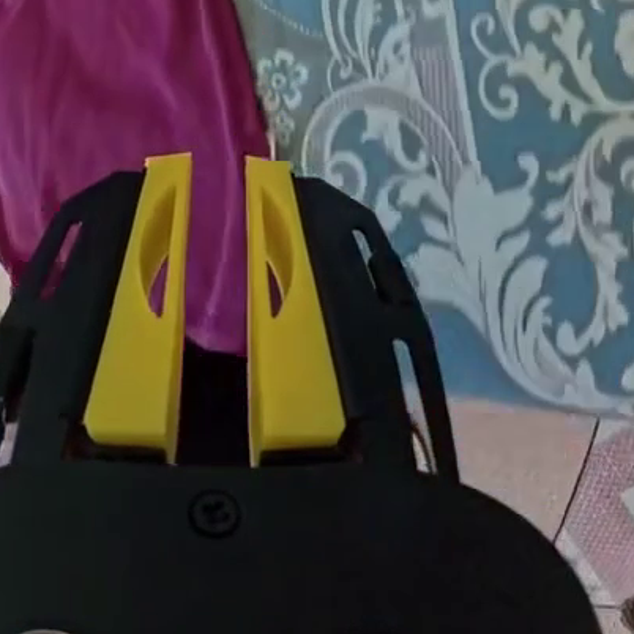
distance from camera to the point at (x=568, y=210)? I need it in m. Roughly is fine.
0.18
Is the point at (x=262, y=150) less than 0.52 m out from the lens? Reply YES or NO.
YES.
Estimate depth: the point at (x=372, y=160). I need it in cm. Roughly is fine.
22
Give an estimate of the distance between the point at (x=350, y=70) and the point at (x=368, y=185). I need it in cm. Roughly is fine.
6
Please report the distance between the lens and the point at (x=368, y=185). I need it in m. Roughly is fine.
0.22
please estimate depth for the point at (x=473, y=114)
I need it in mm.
185
